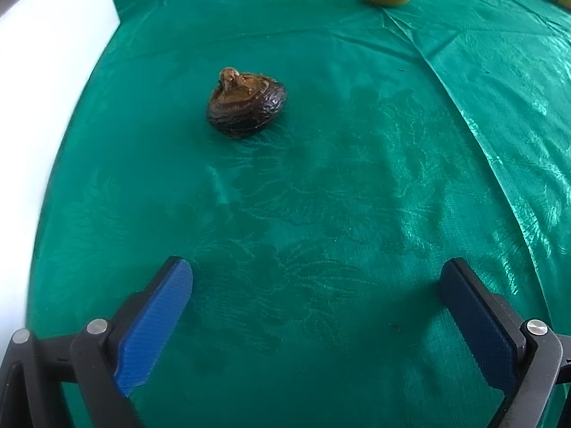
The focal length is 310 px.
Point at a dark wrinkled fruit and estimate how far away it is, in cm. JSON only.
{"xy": [245, 101], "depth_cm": 13.7}
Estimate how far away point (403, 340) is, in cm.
9.7
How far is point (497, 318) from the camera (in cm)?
6.8
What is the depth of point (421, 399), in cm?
8.2
